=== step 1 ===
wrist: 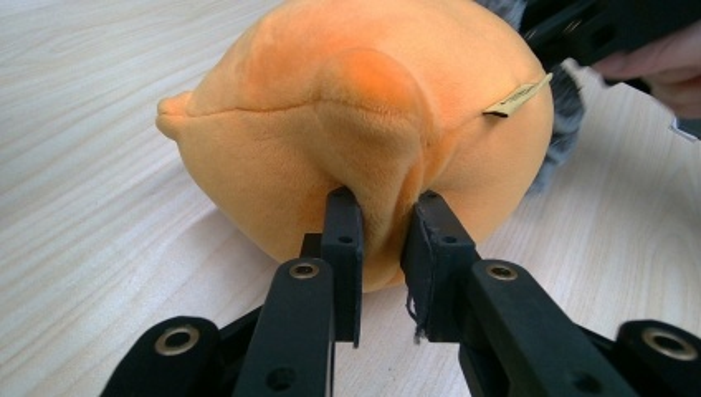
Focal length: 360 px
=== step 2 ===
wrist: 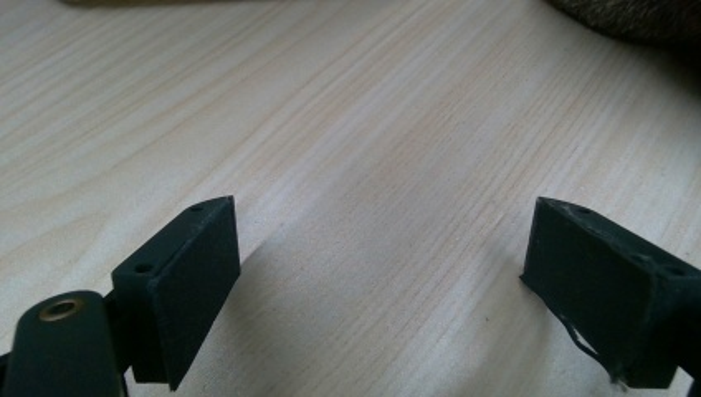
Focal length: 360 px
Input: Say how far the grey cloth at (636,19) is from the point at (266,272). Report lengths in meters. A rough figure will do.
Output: 0.17
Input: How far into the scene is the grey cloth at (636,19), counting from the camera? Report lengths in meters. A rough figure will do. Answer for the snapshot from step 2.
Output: 0.14
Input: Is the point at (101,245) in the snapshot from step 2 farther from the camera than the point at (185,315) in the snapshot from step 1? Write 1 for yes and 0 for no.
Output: 0
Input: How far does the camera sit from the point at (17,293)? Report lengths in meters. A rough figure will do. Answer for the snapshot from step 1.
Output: 0.14
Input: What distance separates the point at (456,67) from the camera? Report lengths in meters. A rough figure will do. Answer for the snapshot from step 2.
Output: 0.14
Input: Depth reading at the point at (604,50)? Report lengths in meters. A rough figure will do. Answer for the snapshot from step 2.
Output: 0.14
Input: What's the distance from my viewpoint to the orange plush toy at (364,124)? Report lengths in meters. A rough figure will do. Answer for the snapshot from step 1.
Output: 0.08
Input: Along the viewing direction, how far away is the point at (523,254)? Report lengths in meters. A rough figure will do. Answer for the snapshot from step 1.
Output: 0.19
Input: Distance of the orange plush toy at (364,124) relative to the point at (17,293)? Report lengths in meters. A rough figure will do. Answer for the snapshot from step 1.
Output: 0.15
